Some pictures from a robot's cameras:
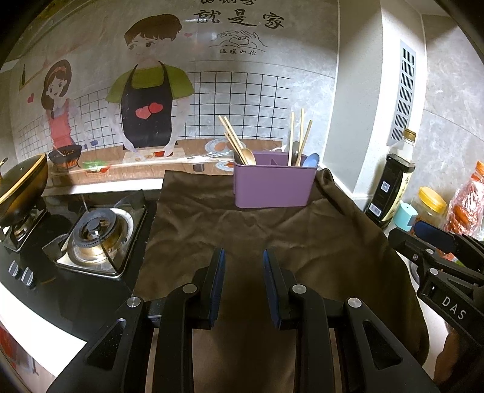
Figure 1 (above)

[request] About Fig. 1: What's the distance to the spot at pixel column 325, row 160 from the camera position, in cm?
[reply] 54 centimetres.
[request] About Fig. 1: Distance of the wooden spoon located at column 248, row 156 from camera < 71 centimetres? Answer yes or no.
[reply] Yes.
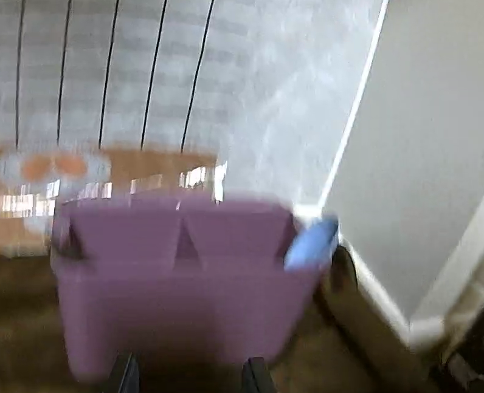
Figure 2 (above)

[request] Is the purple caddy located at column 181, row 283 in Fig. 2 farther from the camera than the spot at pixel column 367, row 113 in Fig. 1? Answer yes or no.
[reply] No.
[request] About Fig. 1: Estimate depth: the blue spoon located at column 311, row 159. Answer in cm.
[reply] 40 centimetres.
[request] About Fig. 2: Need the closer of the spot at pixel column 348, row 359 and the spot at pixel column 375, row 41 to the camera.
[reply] The spot at pixel column 348, row 359.
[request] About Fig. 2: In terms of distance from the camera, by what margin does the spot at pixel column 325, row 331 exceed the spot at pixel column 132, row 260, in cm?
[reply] 6 centimetres.
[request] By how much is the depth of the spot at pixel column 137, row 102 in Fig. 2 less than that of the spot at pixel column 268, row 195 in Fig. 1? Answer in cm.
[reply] 8 centimetres.
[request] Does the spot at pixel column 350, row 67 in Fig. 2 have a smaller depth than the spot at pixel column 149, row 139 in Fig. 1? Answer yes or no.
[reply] Yes.
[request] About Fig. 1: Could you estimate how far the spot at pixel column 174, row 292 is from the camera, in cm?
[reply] 7 centimetres.
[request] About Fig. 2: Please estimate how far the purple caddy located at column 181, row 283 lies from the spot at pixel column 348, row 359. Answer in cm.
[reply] 20 centimetres.
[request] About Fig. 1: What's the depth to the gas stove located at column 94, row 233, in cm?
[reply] 28 centimetres.
